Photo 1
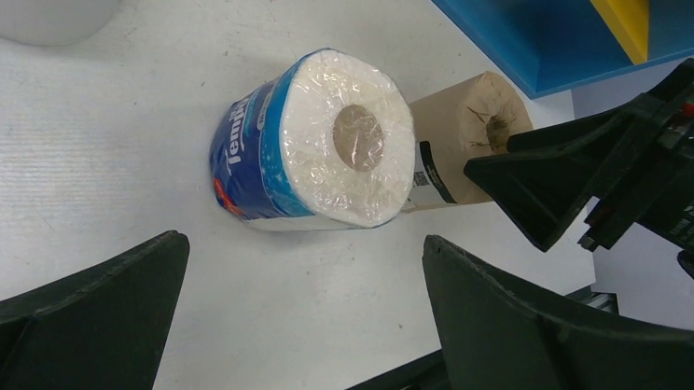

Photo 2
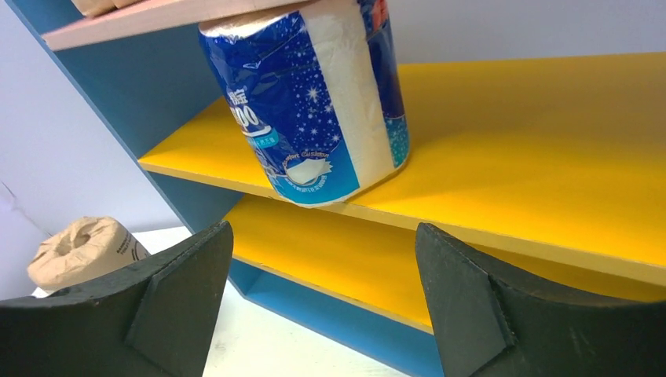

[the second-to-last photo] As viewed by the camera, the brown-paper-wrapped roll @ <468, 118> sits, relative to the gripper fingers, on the right.
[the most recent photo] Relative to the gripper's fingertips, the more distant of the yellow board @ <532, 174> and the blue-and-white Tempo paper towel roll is the yellow board.
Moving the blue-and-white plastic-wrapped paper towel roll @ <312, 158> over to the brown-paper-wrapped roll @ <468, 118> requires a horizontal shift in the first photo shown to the right.
